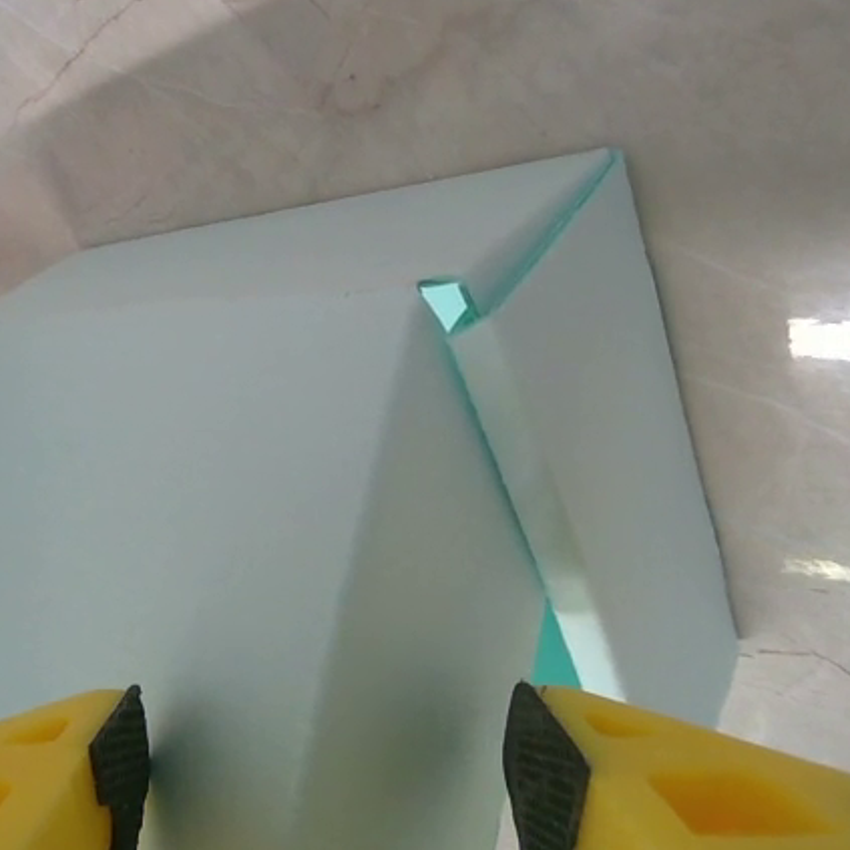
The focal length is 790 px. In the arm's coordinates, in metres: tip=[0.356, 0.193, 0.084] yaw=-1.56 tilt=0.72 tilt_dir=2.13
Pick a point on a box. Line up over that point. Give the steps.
Box: pixel (242, 469)
Spot straight below the gripper: (324, 728)
Offset right in the image ≈ -0.022 m
Offset up in the image ≈ 0.019 m
Image right, in the arm's axes = (cos(yaw), sin(yaw)) = (cos(-1.56), sin(-1.56)) = (0.011, -1.000)
Image up, in the arm's axes = (-sin(yaw), cos(yaw)) = (1.000, 0.011)
Move = offset right × image right + offset up × image up = -0.022 × (0.011, -1.000) + 0.019 × (1.000, 0.011) = (0.019, 0.022) m
Target = tip + move = (0.356, 0.193) + (0.019, 0.022) = (0.375, 0.215) m
Length of the move = √(0.019² + 0.022²) = 0.029 m
Lined up to begin with (within 0.02 m)? 0.029 ≥ 0.02, so no
